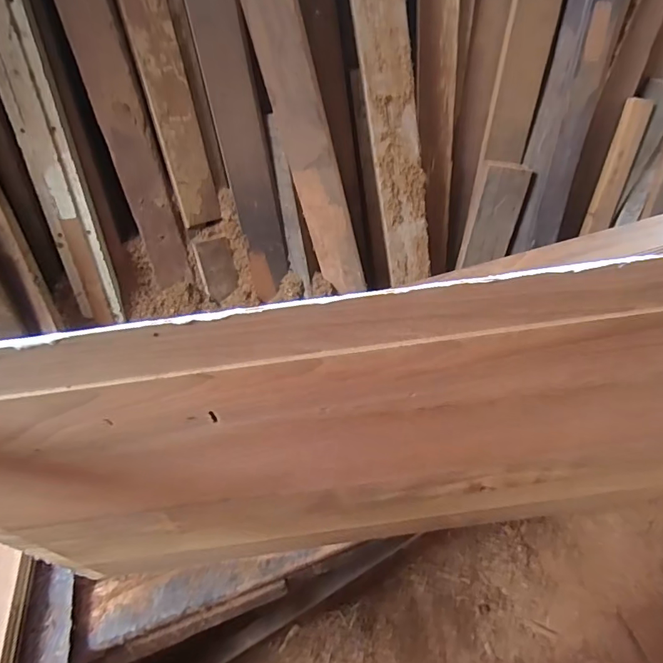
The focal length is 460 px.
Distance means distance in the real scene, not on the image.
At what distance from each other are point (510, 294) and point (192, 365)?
223 mm

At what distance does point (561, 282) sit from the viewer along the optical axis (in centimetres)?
29.4

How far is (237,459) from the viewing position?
44.2cm

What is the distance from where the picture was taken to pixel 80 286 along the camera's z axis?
4.003 feet

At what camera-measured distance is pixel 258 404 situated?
1.216ft

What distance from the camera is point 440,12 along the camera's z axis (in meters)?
1.032

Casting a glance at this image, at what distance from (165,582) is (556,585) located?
3.390 feet

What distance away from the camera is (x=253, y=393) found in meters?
0.356

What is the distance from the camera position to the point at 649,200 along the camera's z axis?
1379 millimetres

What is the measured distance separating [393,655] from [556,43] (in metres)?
1.581

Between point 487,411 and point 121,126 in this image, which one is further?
point 121,126

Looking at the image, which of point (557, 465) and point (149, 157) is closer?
point (557, 465)

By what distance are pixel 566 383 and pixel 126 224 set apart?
1150mm

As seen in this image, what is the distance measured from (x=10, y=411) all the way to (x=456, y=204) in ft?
4.123

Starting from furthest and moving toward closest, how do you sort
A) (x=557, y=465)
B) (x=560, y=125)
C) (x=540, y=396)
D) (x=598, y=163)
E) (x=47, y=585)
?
(x=598, y=163), (x=560, y=125), (x=47, y=585), (x=557, y=465), (x=540, y=396)

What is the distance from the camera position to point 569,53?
3.437ft

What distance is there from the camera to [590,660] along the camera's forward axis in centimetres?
114.7

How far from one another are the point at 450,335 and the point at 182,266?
1.089m

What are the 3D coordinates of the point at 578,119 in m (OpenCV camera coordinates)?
(0.644, -0.554, 1.116)

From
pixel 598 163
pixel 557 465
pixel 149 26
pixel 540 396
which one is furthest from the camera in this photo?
pixel 598 163

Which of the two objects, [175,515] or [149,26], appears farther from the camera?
[149,26]

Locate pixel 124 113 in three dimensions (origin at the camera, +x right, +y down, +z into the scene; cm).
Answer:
(-48.3, -51.3, 105.2)

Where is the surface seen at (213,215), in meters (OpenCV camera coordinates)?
(-0.316, -0.318, 1.225)
